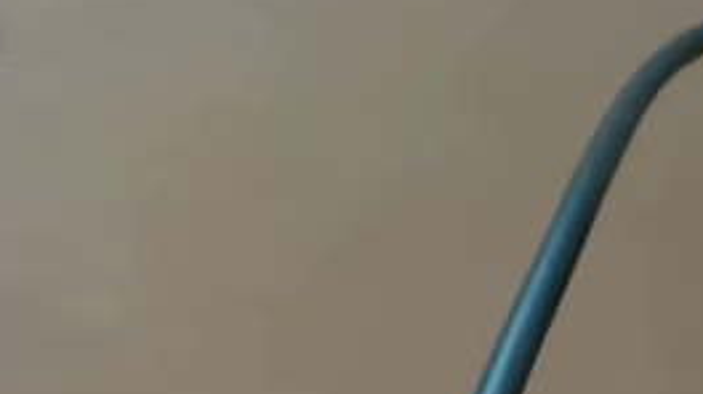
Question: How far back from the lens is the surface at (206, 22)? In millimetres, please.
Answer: 271 mm

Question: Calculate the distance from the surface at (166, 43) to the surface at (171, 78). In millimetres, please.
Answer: 11 mm

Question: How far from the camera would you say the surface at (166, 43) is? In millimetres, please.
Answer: 277 mm

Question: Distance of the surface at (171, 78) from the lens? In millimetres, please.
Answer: 282 mm

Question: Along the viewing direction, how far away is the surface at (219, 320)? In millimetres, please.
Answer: 326 mm

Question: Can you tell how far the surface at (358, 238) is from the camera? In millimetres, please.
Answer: 296 mm

